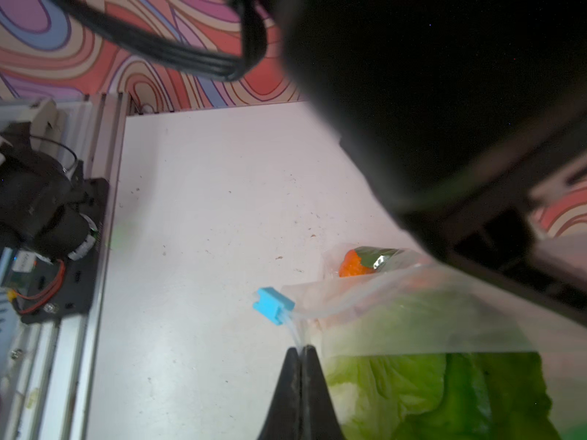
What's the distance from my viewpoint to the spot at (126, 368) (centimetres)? Roughly 29.6 cm from the viewpoint.
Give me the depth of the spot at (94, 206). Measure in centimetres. That's 38.1 cm.
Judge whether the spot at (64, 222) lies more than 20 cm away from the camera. yep
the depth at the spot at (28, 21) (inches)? The spot at (28, 21) sits about 15.6 in away.
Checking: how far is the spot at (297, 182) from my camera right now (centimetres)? Somewhere near 43.9 cm.
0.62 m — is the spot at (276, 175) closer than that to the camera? yep
